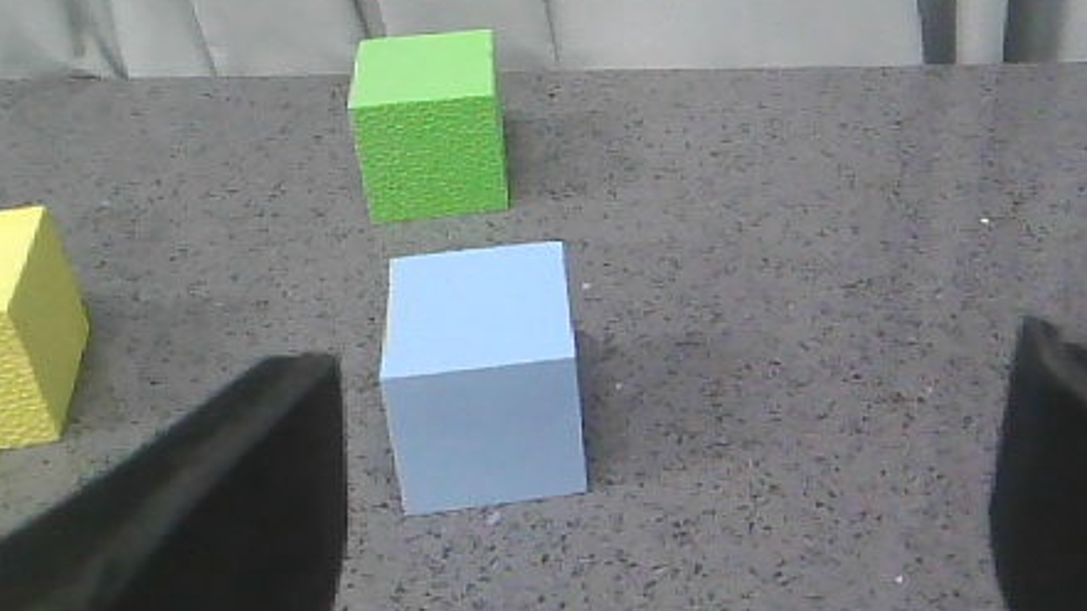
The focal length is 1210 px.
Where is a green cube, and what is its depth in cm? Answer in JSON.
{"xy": [425, 89], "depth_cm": 51.3}
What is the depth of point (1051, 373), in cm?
10.0
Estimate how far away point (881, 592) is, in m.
0.367
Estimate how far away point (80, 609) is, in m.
0.068
